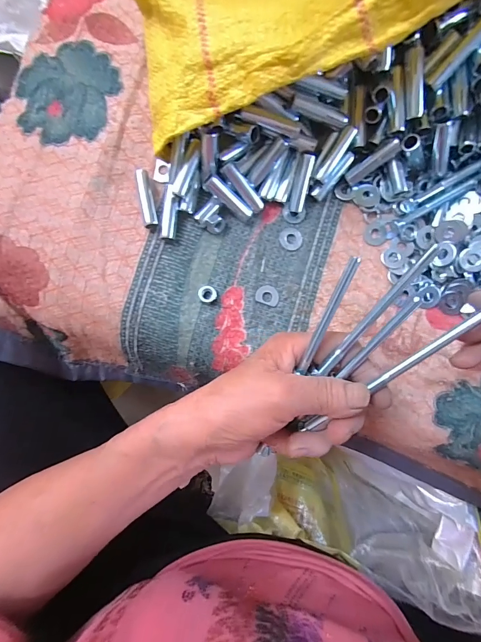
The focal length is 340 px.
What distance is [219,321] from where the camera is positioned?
0.864 feet

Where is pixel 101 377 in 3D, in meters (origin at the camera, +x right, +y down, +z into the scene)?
(-0.133, 0.054, 0.323)

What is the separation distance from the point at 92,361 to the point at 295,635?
0.852 ft

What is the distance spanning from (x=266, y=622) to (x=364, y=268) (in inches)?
10.34

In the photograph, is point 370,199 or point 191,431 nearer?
point 191,431

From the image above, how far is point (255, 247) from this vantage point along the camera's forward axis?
0.271 meters

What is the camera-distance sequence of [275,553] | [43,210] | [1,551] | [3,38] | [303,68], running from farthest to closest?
[3,38] → [275,553] → [43,210] → [1,551] → [303,68]

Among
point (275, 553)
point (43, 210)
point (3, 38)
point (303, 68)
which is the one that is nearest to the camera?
point (303, 68)

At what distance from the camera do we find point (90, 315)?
0.264 m

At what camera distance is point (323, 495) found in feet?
1.660

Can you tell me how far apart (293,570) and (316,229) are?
11.53 inches

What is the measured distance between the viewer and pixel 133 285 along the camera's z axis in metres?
0.259

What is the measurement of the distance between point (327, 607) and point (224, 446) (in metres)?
0.186

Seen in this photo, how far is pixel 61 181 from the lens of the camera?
0.257 metres

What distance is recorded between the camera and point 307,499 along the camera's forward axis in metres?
0.467

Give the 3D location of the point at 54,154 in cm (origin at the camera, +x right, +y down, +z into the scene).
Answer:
(-14.4, -12.9, 26.3)

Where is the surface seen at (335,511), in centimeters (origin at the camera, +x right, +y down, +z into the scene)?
(14.2, 28.4, 50.2)

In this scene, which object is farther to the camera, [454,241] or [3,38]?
[3,38]

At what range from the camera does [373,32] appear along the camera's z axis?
0.186m

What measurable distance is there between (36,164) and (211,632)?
1.120 ft

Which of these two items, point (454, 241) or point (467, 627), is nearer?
point (454, 241)

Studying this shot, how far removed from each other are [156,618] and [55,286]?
0.230m

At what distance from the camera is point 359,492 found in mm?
501
